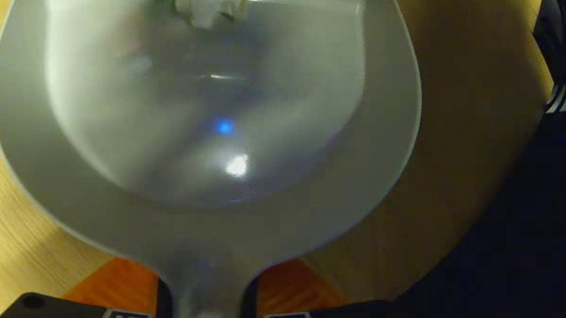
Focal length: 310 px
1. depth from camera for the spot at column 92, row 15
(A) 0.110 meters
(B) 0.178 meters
(A)
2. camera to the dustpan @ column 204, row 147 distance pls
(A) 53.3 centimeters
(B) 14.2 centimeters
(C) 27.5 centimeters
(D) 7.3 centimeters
(B)
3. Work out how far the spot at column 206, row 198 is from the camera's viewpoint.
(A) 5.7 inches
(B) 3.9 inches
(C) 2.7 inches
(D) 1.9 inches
(A)
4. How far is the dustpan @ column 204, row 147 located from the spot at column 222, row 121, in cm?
1.7 centimeters
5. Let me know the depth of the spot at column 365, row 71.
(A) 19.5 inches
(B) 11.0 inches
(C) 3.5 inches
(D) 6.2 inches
(D)
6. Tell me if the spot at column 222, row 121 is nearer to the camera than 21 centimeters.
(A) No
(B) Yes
(B)
